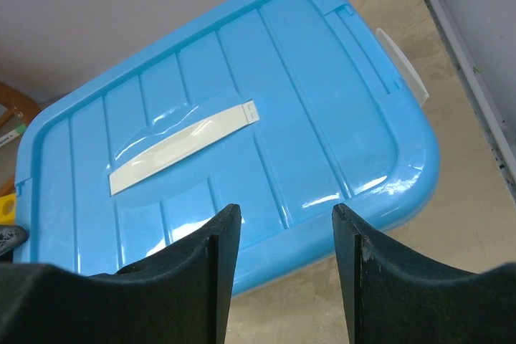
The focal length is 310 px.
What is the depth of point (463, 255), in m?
0.314
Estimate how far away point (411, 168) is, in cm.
17.1
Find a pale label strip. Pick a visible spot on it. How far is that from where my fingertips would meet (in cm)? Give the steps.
Where the fingertips would meet: at (286, 209), depth ≈ 15.0 cm
Pale label strip: at (183, 147), depth ≈ 23.3 cm
Ahead = object depth - fingertip depth = 23.3 - 15.0 = 8.3 cm
Right of the fingertips ≈ -7.8 cm
Down from the fingertips ≈ -3.8 cm
Straight-line distance = √(ahead² + right² + down²) = √(8.3² + (-7.8)² + (-3.8)²) = 12.0 cm
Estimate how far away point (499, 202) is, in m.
0.320
